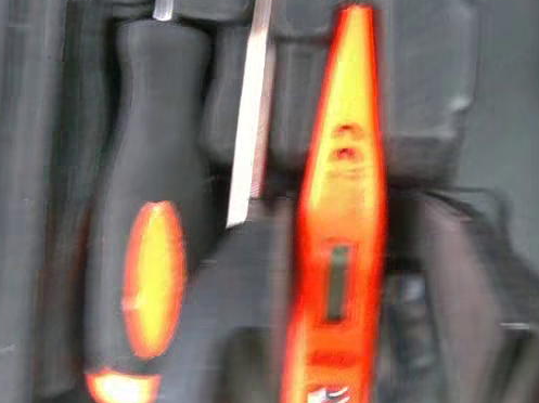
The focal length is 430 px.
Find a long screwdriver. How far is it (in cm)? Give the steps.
Pixel: (151, 226)
Endpoints: (110, 162), (207, 175)
Span in the image = sqrt((207 - 110)**2 + (175 - 162)**2) = 98 px
Actual span ~ 2.0 cm
Distance = focal length * actual span / span in the image = 430 * 2.0 / 98 = 8.8 cm
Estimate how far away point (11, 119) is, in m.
0.086
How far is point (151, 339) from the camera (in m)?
0.085
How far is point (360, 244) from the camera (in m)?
0.087
